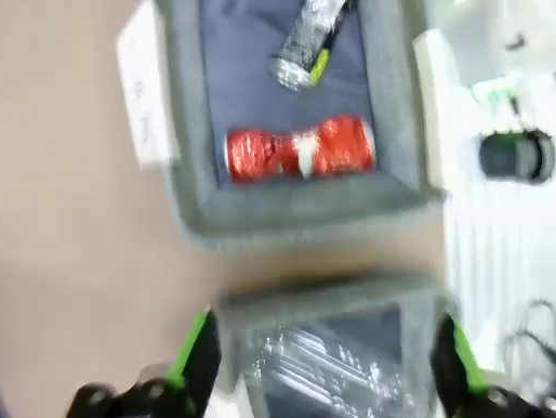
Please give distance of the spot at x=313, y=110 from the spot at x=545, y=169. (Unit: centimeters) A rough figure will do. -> around 35 centimeters
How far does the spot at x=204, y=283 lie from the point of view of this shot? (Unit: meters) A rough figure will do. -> around 0.40 meters
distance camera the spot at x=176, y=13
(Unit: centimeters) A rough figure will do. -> around 34 centimeters
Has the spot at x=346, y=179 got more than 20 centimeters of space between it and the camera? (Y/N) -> Y
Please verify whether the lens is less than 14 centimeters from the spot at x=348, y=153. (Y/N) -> N
